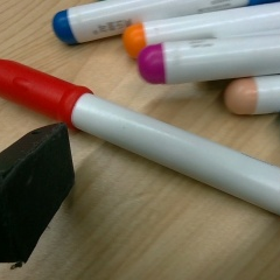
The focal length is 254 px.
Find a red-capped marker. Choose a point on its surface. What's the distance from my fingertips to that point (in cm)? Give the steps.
Where the fingertips would meet: at (192, 144), depth ≈ 11.2 cm
Red-capped marker: at (157, 140), depth ≈ 8.7 cm
Ahead = object depth - fingertip depth = 8.7 - 11.2 = -2.5 cm
Right of the fingertips ≈ -1.4 cm
Down from the fingertips ≈ -0.2 cm
Distance = √(ahead² + right² + down²) = √((-2.5)² + (-1.4)² + (-0.2)²) = 2.9 cm
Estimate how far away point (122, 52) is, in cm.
12.1
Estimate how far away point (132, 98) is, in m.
0.111
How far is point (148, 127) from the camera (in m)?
0.087
